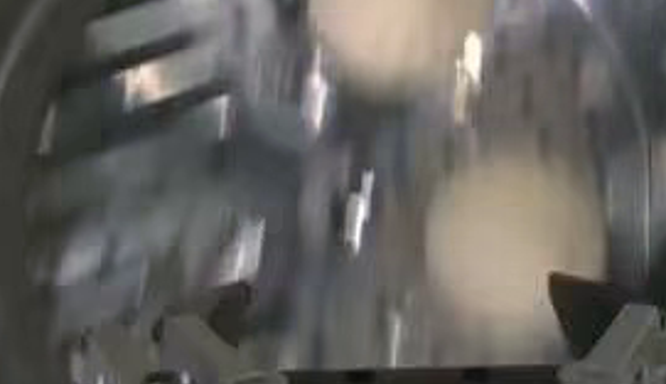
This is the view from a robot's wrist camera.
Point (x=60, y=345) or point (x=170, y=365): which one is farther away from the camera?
Point (x=60, y=345)
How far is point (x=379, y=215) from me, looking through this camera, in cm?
Approx. 33.1 cm
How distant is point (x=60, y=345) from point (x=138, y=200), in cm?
Approx. 6.3 cm
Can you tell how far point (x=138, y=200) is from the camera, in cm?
Approx. 33.0 cm
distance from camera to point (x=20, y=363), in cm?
Approx. 31.7 cm
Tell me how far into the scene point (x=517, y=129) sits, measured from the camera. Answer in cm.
Approx. 32.1 cm
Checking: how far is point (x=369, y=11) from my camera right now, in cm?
Approx. 32.2 cm
